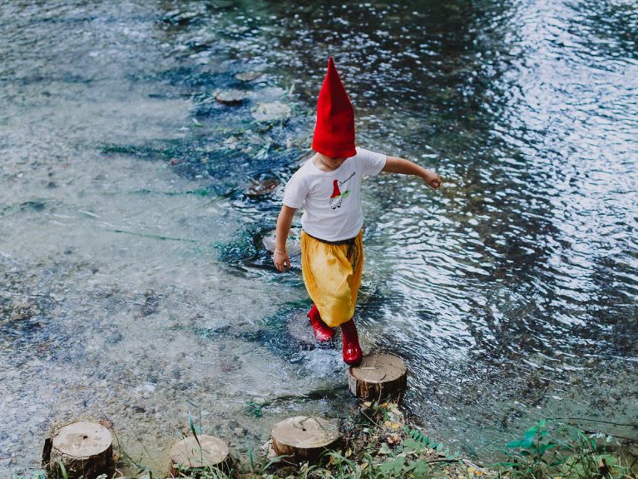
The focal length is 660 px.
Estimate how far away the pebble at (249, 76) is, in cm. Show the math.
Edge pixels: (235, 78), (261, 74)
Actual size ≈ 29.8 cm
Size in the image = √((261 − 235)² + (78 − 74)²) = 26 px
Depth = focal length × actual size ÷ size in the image = 660 × 29.8 ÷ 26 = 756.5 cm
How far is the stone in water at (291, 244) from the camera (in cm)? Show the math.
Edge pixels: (262, 244), (300, 244)
Actual size ≈ 26.8 cm
Size in the image = 300 − 262 = 38 px
Depth = focal length × actual size ÷ size in the image = 660 × 26.8 ÷ 38 = 465.5 cm
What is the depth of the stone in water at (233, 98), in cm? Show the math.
Edge pixels: (214, 97), (247, 97)
Actual size ≈ 34.3 cm
Size in the image = 247 − 214 = 33 px
Depth = focal length × actual size ÷ size in the image = 660 × 34.3 ÷ 33 = 686.0 cm
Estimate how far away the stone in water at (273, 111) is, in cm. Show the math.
Edge pixels: (251, 114), (290, 109)
Actual size ≈ 39.3 cm
Size in the image = √((290 − 251)² + (114 − 109)²) = 39 px
Depth = focal length × actual size ÷ size in the image = 660 × 39.3 ÷ 39 = 665.1 cm
